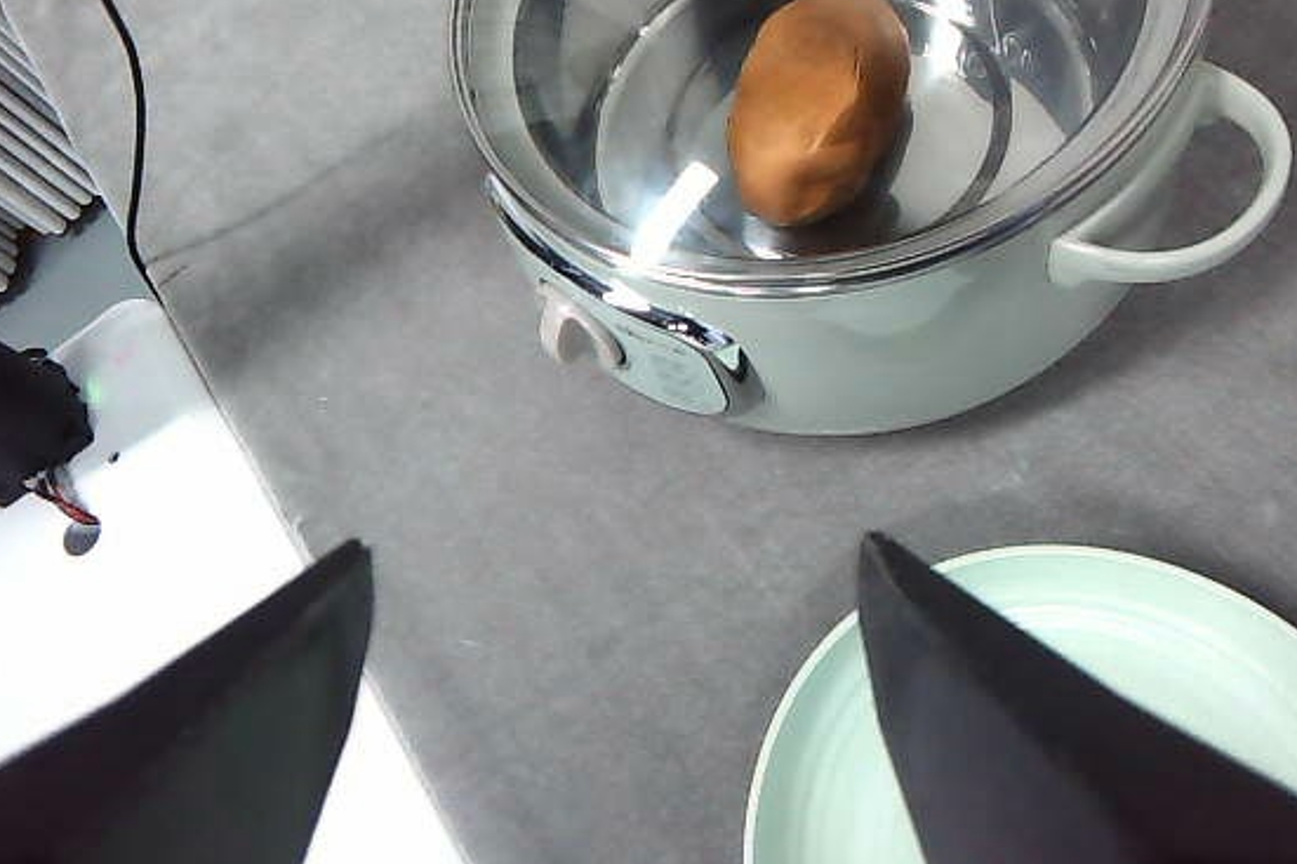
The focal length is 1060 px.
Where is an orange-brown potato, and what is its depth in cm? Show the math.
Position in the image: (817, 107)
Edge pixels: (737, 87), (900, 123)
Span in the image = sqrt((900 - 737)^2 + (123 - 87)^2) = 167 px
True span ≈ 6.1 cm
Distance = focal length * true span / span in the image = 1060 * 6.1 / 167 = 38.7 cm
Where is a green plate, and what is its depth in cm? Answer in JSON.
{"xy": [1199, 655], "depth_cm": 33.9}
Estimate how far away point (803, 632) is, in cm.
38.6
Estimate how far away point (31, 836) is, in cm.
6.9
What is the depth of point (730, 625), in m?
0.394
